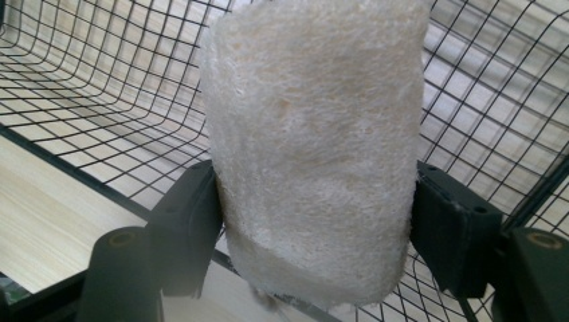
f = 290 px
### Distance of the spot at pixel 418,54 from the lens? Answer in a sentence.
The camera is separated from the spot at pixel 418,54 by 62 mm.

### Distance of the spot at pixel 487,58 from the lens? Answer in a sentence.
The camera is separated from the spot at pixel 487,58 by 146 mm.

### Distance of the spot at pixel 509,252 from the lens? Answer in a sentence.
The camera is separated from the spot at pixel 509,252 by 64 mm.

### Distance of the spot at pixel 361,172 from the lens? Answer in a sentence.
The camera is separated from the spot at pixel 361,172 by 69 mm.

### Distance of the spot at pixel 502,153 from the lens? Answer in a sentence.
The camera is separated from the spot at pixel 502,153 by 154 mm.

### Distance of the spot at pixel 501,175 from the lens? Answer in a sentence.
The camera is separated from the spot at pixel 501,175 by 156 mm.

